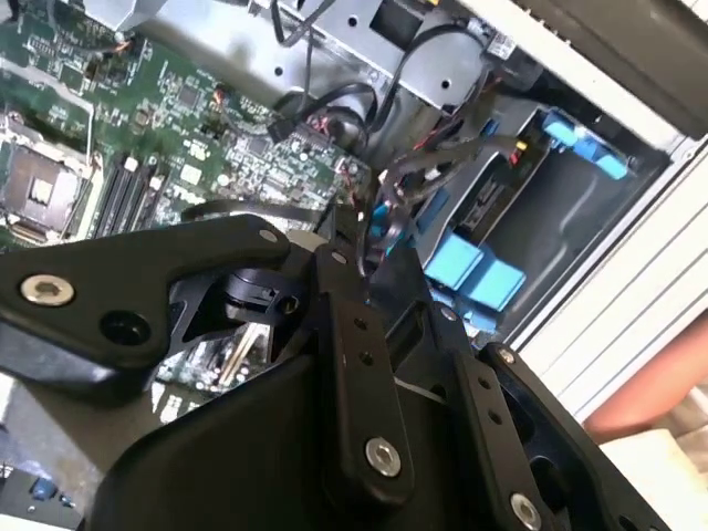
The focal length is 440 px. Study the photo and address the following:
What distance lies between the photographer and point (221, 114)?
320mm

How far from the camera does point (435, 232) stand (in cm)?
23.8

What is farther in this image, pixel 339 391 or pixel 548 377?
pixel 548 377

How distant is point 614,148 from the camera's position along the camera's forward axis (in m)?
0.211

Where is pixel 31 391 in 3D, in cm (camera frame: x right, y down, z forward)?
(-4.5, 1.8, 6.1)

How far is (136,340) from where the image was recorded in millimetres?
68

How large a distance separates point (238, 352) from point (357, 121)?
0.229 meters

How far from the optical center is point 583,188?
0.255 meters

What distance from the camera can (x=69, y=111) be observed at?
1.025ft

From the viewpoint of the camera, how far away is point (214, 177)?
34.0cm

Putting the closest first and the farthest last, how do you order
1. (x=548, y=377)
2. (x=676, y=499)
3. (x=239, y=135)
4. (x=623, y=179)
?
(x=623, y=179) < (x=239, y=135) < (x=548, y=377) < (x=676, y=499)

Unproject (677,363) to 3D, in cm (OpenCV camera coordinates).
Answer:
(45.4, 13.8, 60.4)

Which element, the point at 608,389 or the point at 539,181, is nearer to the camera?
the point at 539,181

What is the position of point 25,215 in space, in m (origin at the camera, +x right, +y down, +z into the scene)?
(-0.257, -0.039, 0.342)

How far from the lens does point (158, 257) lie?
8.2 cm

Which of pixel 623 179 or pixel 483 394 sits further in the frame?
pixel 623 179

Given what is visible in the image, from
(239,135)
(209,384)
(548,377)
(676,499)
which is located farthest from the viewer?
(676,499)

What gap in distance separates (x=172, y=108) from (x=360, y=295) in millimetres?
278

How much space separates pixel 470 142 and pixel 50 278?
0.167 metres

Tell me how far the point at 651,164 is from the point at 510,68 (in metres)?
0.082

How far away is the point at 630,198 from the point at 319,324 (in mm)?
196

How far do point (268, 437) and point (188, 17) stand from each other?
324mm

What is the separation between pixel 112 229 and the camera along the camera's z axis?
0.346m
